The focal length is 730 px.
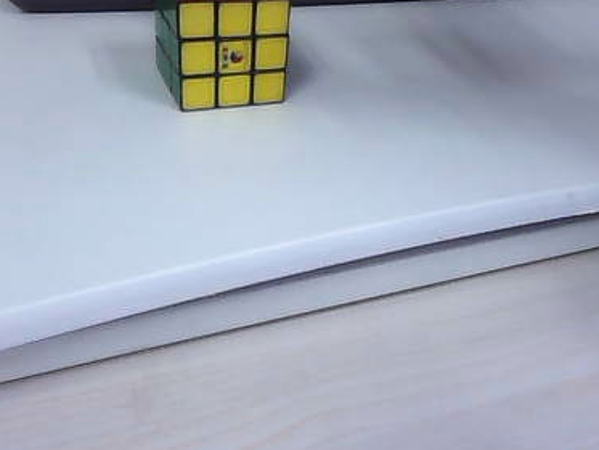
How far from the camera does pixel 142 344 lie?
29.3 centimetres

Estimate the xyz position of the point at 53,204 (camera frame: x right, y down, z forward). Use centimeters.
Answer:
(-10.2, -0.8, 30.2)

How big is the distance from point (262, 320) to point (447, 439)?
0.295ft

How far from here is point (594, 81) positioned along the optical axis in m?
0.45

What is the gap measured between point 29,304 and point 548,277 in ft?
0.80

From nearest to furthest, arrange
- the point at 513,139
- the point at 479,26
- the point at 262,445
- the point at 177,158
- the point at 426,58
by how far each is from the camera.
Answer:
the point at 262,445 < the point at 177,158 < the point at 513,139 < the point at 426,58 < the point at 479,26

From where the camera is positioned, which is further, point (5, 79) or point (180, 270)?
point (5, 79)

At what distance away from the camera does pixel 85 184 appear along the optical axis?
1.035 ft

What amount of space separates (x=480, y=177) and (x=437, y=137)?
0.126 feet

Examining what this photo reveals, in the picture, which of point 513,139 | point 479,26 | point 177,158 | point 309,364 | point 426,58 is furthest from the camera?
point 479,26

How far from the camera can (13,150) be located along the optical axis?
13.08 inches

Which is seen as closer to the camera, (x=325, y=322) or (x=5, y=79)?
(x=325, y=322)

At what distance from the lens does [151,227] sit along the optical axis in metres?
0.29

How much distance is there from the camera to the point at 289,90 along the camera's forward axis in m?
0.40

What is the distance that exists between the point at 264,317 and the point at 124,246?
68 millimetres

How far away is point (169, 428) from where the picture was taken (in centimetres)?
27.4

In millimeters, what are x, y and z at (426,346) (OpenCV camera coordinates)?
(55, 53, 318)

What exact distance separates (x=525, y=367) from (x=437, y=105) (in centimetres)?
15.6

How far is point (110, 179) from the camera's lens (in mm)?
320

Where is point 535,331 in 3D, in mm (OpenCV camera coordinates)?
(107, 48, 332)

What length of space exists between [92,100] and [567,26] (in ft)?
1.10

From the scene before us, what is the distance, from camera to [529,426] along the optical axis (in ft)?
0.94

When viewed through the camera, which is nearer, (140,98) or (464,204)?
(464,204)
